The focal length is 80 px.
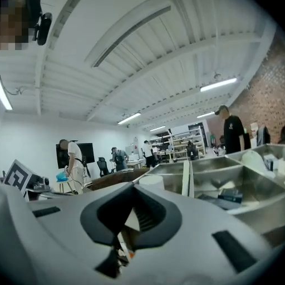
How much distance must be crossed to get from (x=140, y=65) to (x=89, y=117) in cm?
254.4

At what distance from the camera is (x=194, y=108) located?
348.6 centimetres

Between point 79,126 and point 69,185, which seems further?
point 79,126

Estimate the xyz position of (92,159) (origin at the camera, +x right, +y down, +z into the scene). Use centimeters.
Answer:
(-176.5, 61.8, 259.3)

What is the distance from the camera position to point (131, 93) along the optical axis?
2280 millimetres

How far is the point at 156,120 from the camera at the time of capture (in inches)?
175.97

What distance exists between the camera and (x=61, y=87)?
3.984ft

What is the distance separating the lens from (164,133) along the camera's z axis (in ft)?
15.677

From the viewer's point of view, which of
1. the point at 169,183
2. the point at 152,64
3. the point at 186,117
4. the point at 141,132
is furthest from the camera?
the point at 141,132

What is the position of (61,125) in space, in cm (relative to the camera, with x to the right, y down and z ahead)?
(-277.2, -58.2, 205.7)

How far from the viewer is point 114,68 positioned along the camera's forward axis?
1.312 m

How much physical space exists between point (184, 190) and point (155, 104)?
338.8 cm

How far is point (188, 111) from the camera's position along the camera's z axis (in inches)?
152.67

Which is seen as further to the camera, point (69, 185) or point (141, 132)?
point (141, 132)

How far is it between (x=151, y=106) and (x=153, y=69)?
191.9cm

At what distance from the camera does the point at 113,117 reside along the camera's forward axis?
140.64 inches

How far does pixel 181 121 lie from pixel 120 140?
3.341 meters

